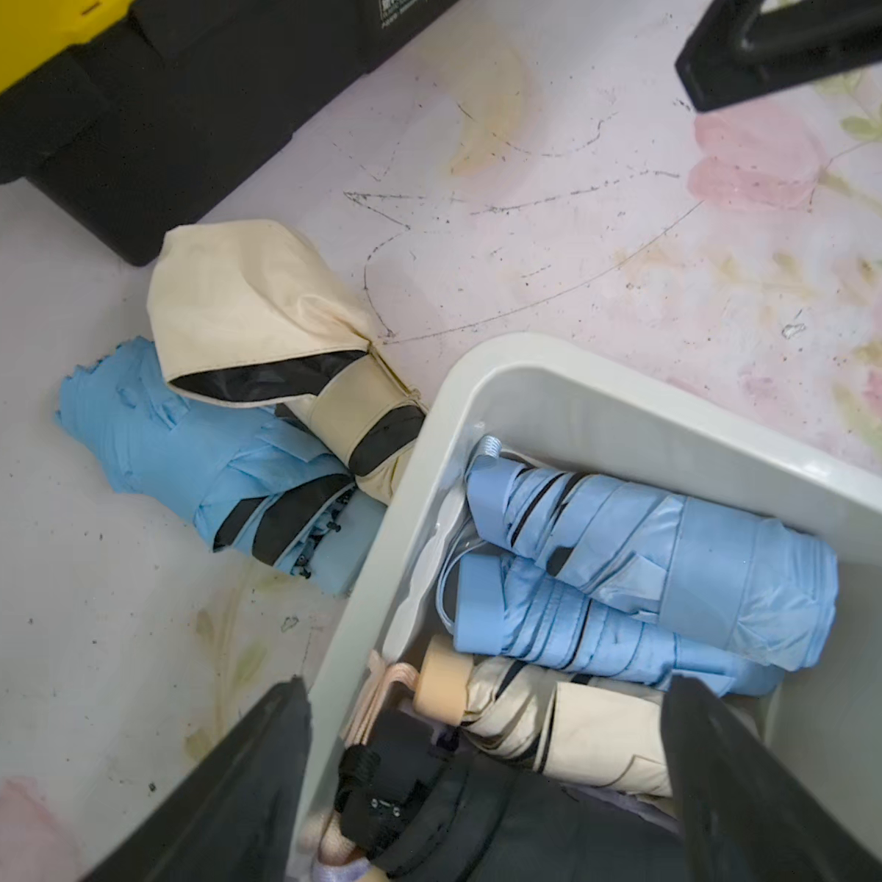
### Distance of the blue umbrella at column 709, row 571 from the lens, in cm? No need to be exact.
19

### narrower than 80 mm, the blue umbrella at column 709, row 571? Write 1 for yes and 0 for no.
1

